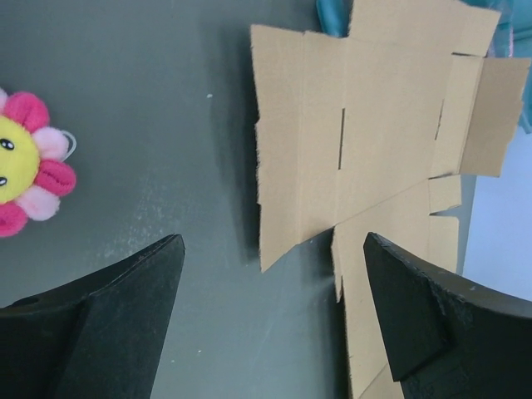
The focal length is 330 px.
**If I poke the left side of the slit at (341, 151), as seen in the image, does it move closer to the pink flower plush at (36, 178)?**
no

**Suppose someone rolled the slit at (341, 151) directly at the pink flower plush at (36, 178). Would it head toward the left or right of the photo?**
left

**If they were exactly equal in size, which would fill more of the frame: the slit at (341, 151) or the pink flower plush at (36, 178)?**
the pink flower plush

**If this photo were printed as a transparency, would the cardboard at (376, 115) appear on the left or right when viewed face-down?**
left

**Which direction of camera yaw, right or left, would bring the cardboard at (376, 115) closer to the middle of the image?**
right

